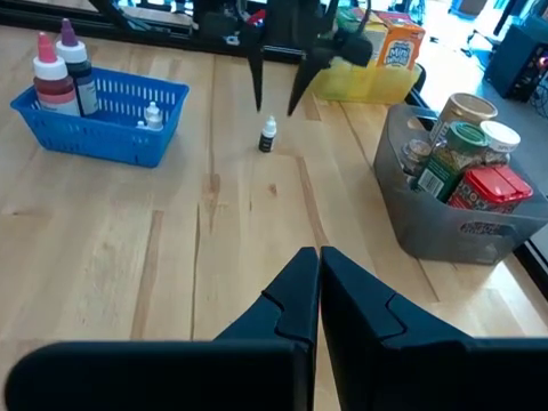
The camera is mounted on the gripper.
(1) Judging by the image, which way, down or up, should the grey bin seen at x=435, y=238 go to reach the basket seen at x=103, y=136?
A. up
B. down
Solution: A. up
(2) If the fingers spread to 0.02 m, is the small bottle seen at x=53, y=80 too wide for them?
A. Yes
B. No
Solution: A. Yes
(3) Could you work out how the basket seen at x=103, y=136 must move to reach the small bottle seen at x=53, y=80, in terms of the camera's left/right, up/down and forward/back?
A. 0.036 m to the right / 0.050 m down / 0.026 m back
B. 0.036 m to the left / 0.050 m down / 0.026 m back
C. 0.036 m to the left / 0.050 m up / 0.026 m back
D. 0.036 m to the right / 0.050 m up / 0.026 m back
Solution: C. 0.036 m to the left / 0.050 m up / 0.026 m back
